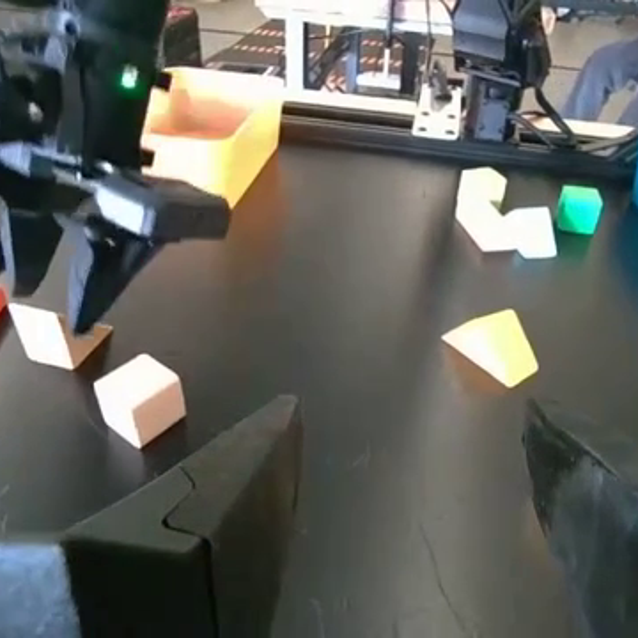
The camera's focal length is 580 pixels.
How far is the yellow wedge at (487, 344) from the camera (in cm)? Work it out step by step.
Actual size ≈ 4.9 cm
Edges: (474, 317), (509, 387)
Size in the image = sqrt((509 - 474)^2 + (387 - 317)^2) = 78 px
Depth = focal length * actual size / size in the image = 580 * 4.9 / 78 = 36.4 cm
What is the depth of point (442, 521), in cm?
27.0
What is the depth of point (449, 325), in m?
0.39
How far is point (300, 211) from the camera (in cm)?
50.0
